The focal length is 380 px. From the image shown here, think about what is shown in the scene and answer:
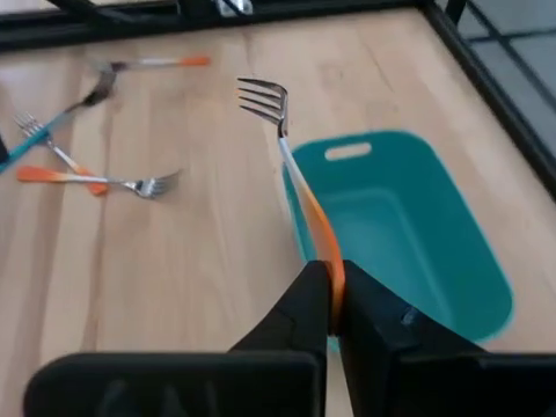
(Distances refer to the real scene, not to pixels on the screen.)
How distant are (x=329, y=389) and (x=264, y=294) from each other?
3.93 inches

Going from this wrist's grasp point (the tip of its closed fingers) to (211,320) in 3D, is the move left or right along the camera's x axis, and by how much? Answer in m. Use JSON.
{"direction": "left", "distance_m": 0.075}

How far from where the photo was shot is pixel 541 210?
0.398m

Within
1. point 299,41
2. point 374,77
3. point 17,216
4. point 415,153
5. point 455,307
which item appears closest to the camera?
point 455,307

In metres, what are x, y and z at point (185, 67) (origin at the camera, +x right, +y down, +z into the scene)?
(-0.131, -0.201, 0.546)

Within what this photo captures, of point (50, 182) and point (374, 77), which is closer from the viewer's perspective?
point (50, 182)

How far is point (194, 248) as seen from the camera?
38.6 centimetres

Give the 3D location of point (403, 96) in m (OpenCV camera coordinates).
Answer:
(0.170, -0.151, 0.504)

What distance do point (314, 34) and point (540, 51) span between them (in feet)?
6.936

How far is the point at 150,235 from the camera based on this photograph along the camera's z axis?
1.297ft

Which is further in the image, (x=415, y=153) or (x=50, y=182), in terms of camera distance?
(x=50, y=182)

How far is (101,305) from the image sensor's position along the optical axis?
13.98 inches

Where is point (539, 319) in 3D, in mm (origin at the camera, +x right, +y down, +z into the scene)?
(239, 101, 333)

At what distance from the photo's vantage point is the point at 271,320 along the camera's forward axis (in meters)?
0.070

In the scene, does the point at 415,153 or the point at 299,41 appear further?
the point at 299,41

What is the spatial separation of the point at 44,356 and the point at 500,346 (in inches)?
15.65

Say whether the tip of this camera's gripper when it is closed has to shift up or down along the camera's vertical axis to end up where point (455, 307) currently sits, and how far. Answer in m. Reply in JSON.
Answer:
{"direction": "down", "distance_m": 0.069}

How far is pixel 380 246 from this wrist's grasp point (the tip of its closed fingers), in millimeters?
283

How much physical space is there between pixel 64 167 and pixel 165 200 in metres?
0.136

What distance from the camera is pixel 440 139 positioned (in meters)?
0.460

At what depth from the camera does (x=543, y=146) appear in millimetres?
430

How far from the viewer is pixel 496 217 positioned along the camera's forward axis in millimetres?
396

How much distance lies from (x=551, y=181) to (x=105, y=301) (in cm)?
48.4

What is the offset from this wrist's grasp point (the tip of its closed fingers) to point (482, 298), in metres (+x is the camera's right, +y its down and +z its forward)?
(0.149, 0.053, 0.186)

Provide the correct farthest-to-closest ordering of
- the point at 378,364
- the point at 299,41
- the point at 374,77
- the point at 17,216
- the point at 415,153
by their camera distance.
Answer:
1. the point at 299,41
2. the point at 374,77
3. the point at 17,216
4. the point at 415,153
5. the point at 378,364

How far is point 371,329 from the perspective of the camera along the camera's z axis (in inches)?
2.67

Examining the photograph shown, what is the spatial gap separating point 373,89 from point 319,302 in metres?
0.487
